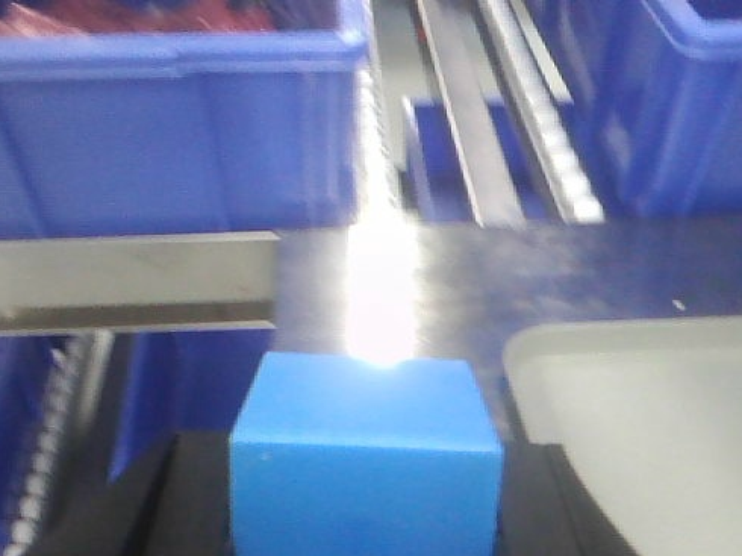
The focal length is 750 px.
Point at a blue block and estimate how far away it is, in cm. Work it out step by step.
Position in the image: (368, 465)
Opposite edges: (232, 509), (495, 516)
Apparent size = sqrt((495 - 232)**2 + (516 - 509)**2) = 263 px
Real size ~ 3.5 cm
Distance = focal length * real size / apparent size = 750 * 3.5 / 263 = 10.0 cm
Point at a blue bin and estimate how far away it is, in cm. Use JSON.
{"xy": [173, 132], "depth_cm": 49.2}
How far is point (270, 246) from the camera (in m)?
0.543
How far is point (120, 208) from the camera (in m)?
0.536
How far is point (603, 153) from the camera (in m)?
0.619
